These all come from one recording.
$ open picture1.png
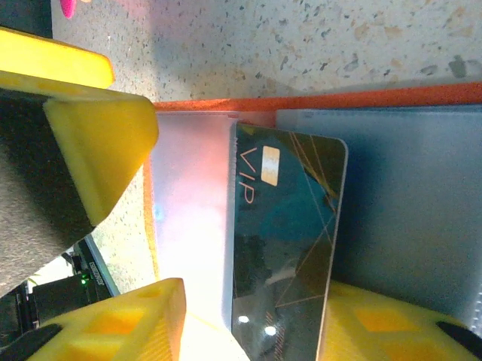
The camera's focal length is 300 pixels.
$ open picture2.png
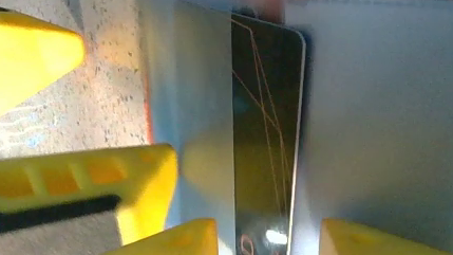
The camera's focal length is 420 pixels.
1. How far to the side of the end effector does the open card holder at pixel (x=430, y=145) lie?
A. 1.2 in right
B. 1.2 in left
A.
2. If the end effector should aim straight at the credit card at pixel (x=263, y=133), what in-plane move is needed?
0.0 in left and 0.4 in up.
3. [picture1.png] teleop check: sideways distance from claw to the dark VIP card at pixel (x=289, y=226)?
0.5 in right.
